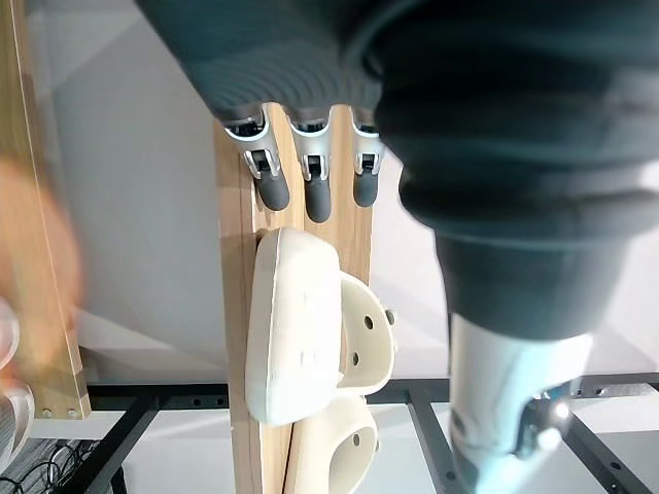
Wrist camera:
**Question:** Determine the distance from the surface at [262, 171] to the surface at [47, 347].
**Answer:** 39.3 cm

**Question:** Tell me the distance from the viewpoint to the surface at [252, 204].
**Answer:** 13.8 cm

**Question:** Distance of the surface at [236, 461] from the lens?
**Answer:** 15.5 cm

